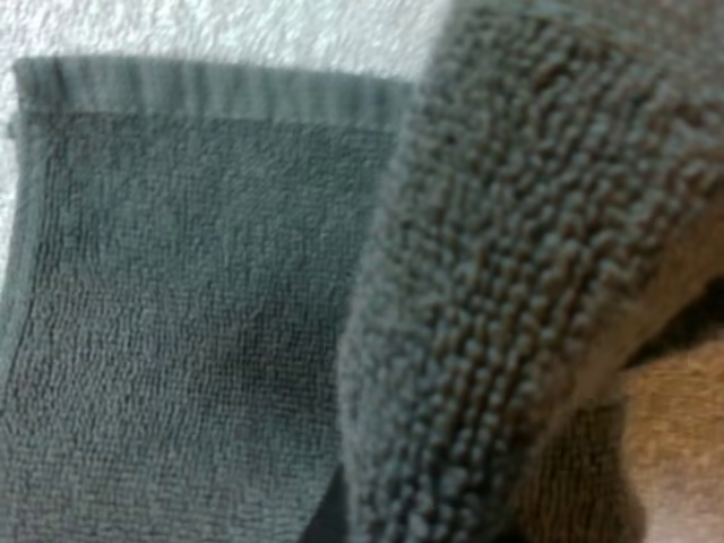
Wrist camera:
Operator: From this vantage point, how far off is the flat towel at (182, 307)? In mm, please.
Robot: 163 millimetres
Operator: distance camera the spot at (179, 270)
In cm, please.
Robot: 16.2 centimetres
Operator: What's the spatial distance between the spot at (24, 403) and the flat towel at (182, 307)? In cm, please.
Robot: 4.8 centimetres
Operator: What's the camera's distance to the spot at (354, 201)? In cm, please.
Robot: 15.6 centimetres
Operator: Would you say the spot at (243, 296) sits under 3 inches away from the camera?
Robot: no
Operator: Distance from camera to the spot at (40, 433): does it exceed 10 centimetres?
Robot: yes
